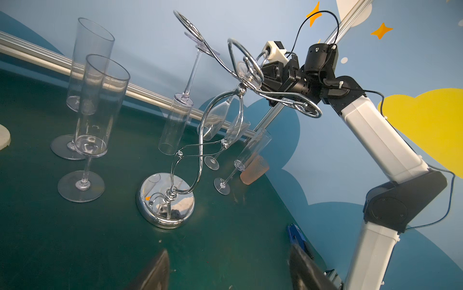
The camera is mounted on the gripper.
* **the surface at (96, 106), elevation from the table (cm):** 19
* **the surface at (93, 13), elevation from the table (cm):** 19
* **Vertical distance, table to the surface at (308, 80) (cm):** 39
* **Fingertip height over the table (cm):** 27
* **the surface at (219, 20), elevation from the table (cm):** 35
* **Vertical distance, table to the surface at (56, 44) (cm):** 9
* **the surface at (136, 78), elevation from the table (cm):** 8
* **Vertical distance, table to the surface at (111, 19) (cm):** 20
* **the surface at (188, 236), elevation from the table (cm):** 0
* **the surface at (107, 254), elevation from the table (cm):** 0
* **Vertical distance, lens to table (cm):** 35
